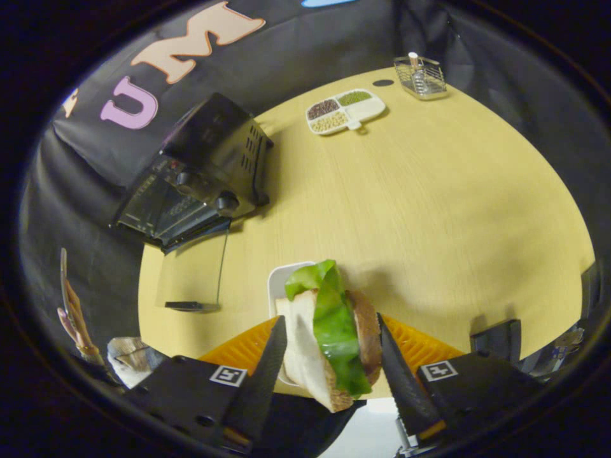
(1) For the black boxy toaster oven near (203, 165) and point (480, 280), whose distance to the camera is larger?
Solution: Probably the black boxy toaster oven near (203, 165).
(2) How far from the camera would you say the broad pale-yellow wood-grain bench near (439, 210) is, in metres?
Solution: I'd say 0.21 m.
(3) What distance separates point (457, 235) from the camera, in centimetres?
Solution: It's 19 cm away.
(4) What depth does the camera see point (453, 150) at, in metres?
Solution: Looks like 0.23 m.
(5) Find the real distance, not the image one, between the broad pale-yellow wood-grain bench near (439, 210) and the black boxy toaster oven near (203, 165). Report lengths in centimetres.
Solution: Roughly 31 cm in a straight line.
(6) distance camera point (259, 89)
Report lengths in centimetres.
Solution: I'd say 51 cm.
